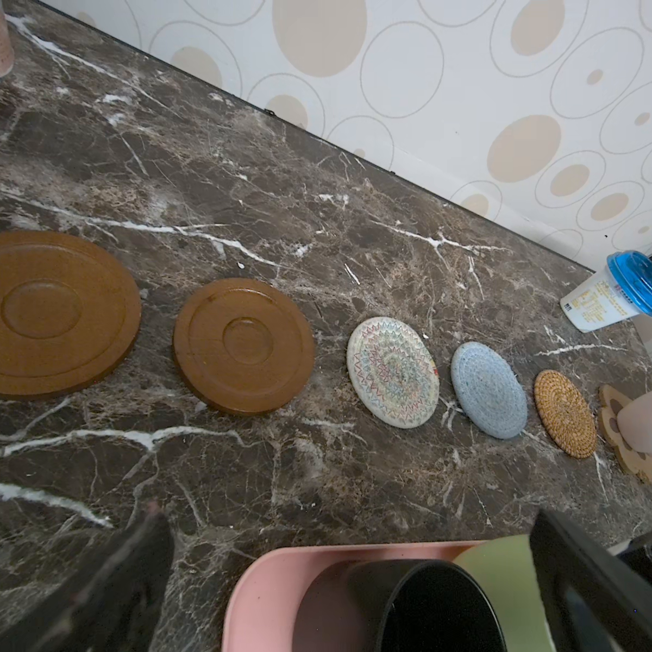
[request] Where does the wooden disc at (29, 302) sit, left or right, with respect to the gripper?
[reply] left
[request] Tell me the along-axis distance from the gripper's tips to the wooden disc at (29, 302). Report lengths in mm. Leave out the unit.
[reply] 149
